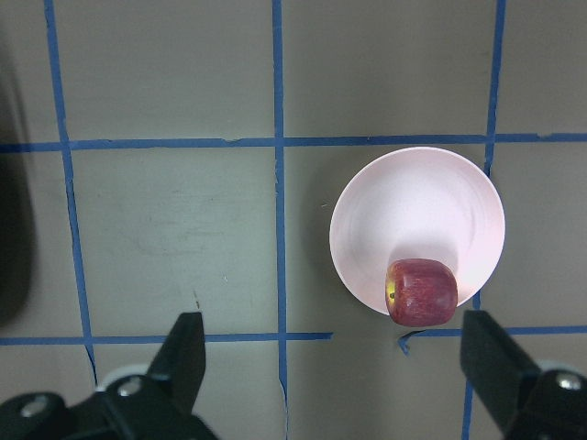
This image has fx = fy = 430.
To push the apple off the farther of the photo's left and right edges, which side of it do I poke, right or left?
right
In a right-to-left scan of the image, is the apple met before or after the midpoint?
before
